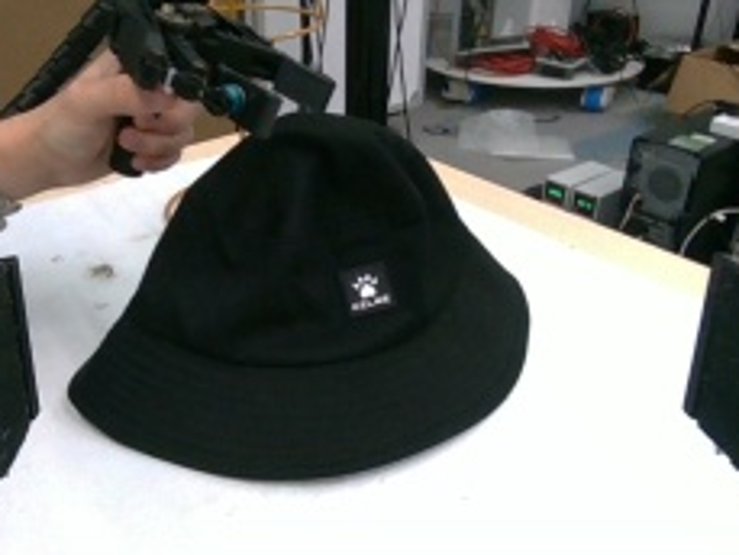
In reality, the hat seen at (311, 337) is 9 in wide.
The distance between the lens and the hat seen at (311, 337) is 17 in.
